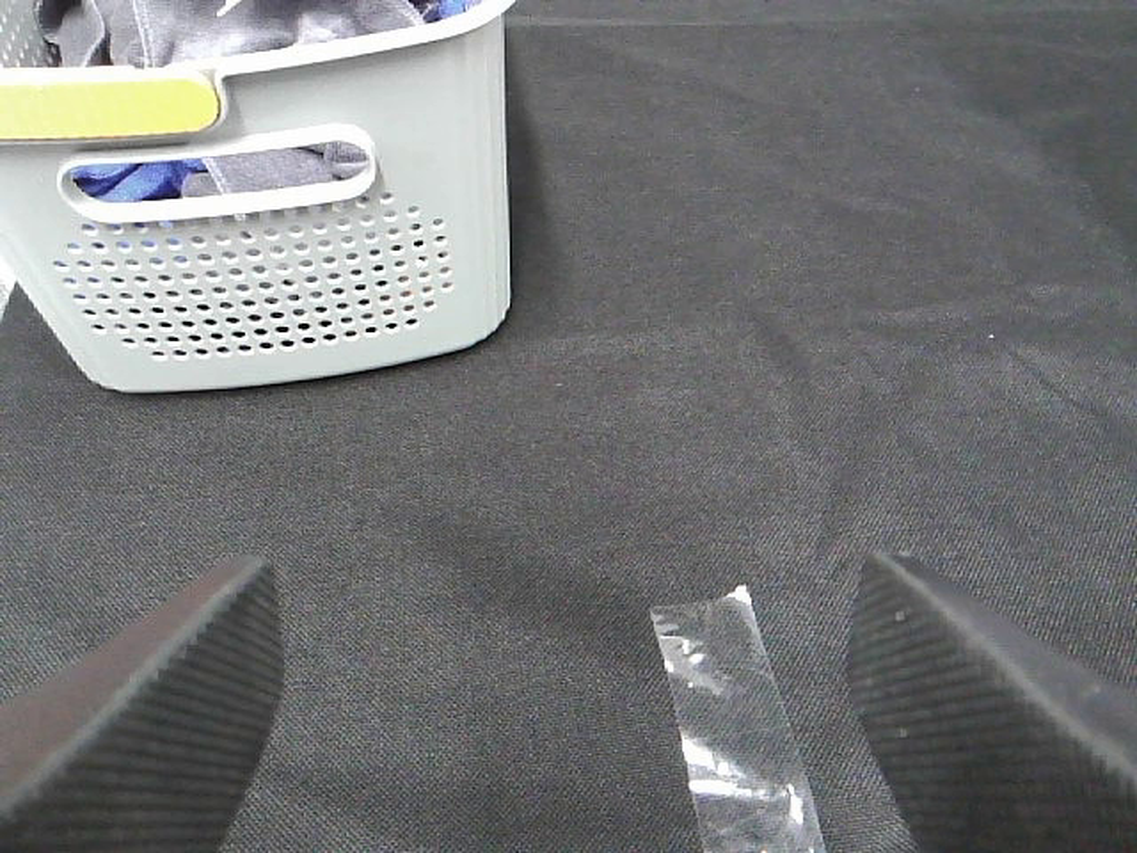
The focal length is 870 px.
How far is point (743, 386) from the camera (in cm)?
46.4
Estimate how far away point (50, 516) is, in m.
0.413
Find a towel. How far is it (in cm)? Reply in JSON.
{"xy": [251, 27], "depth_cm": 46.8}
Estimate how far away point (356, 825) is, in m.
0.327
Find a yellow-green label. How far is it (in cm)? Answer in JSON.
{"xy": [107, 107], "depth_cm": 31.2}
